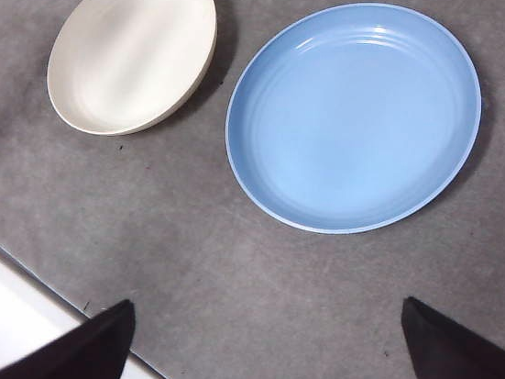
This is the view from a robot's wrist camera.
Question: Is the white plate @ x=131, y=53 down or up from the blue plate @ x=354, y=117, going by the image?
1: down
2: up
Answer: 2

Question: Which way should the gripper move sideways to line up with the white plate @ x=131, y=53, left or right?
1: right
2: left
Answer: 2

Question: As the image shows it, is the white plate @ x=131, y=53 left or right of the blue plate @ x=354, y=117?
1: left
2: right
Answer: 1

Question: Can you tell me whether moving the gripper 0.15 m forward would bring its fingertips beyond the white plate @ x=131, y=53?
1: No
2: Yes
Answer: 1

